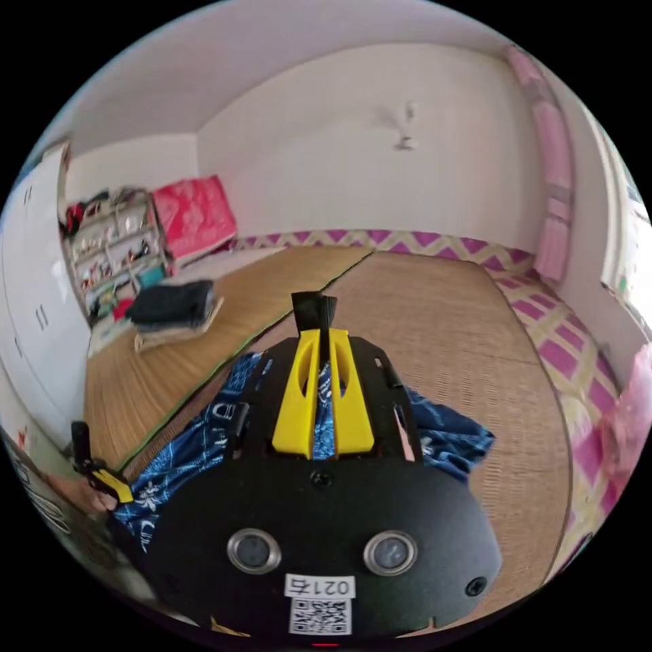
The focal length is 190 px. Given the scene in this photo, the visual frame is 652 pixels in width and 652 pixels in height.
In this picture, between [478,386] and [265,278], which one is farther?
[265,278]

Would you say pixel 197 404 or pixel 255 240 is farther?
pixel 255 240

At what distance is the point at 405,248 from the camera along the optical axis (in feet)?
4.397

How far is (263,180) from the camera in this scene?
155.4 cm

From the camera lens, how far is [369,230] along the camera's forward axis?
1415 millimetres

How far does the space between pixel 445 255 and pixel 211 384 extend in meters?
1.594

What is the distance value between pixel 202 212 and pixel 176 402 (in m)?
2.347

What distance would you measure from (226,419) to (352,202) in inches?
65.48

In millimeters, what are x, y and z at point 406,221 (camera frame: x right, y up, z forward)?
(591, 858, 1237)

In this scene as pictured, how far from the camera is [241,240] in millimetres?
2143

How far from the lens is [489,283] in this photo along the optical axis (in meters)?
0.825

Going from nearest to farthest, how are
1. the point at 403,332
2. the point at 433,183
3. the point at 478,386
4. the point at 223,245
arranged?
the point at 478,386
the point at 403,332
the point at 433,183
the point at 223,245

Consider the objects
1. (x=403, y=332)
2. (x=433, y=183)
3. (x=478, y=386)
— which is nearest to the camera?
(x=478, y=386)

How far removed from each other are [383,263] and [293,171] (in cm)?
128.4

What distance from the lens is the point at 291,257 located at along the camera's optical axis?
138.6 centimetres

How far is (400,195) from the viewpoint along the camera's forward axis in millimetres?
1152

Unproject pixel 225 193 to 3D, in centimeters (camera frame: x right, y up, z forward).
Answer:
(-128.8, 178.3, 182.2)

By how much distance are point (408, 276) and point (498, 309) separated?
1.520 feet

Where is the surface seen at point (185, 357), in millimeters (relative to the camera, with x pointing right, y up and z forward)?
(-458, -71, 517)

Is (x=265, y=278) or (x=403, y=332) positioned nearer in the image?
(x=403, y=332)

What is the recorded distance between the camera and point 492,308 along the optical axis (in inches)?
24.48

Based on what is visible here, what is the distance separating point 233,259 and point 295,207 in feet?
2.632

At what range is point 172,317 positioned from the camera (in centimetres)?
58.3
